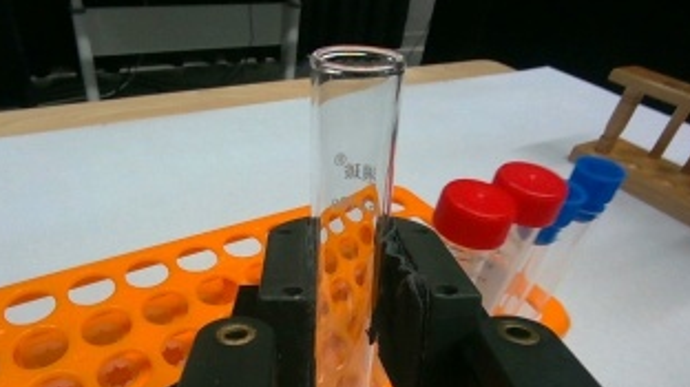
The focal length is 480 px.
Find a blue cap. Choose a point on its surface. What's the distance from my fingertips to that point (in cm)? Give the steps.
Where the fingertips would meet: at (343, 275), depth ≈ 11.4 cm
Blue cap: at (598, 173), depth ≈ 16.4 cm
Forward = object depth - fingertip depth = 16.4 - 11.4 = 5.0 cm
Right of the fingertips ≈ 9.2 cm
Down from the fingertips ≈ -3.2 cm
Straight-line distance = sqrt(forward^2 + right^2 + down^2) = sqrt(5.0^2 + 9.2^2 + (-3.2)^2) = 10.9 cm
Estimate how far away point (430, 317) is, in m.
0.072
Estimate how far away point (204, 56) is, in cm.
219.6
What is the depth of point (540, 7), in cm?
120.0
